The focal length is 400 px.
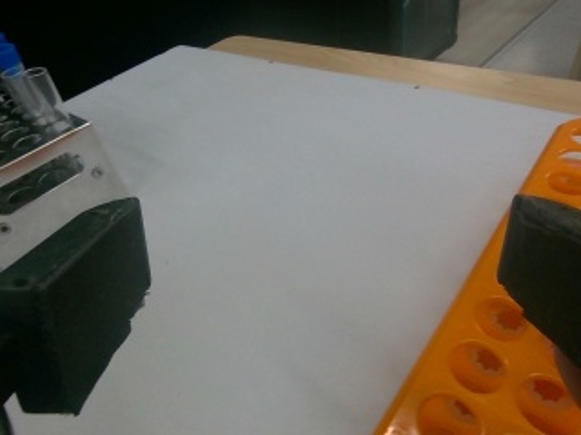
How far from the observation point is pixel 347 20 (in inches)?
57.41

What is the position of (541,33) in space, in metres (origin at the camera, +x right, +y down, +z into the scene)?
(1.299, -0.952, 2.004)

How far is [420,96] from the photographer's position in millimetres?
369

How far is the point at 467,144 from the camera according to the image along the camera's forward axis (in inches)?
11.99

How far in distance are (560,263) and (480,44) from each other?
7.689ft

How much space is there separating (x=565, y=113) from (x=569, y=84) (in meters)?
0.096

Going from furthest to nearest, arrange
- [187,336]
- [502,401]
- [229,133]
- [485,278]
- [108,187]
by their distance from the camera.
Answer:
[229,133] > [108,187] > [187,336] > [485,278] > [502,401]

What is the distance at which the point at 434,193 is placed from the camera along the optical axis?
0.271 m

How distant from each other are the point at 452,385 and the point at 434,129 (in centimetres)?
24.3

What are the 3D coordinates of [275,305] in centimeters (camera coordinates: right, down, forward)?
(-0.9, 5.0, 22.7)

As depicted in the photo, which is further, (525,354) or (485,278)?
(485,278)

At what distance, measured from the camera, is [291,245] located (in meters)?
0.259

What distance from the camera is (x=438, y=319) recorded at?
0.201m

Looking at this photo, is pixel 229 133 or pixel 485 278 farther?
pixel 229 133

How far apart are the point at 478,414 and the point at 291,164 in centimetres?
23.7

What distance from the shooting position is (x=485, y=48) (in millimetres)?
1976

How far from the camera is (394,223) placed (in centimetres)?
25.7

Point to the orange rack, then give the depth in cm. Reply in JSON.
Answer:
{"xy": [494, 363], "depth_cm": 13.5}
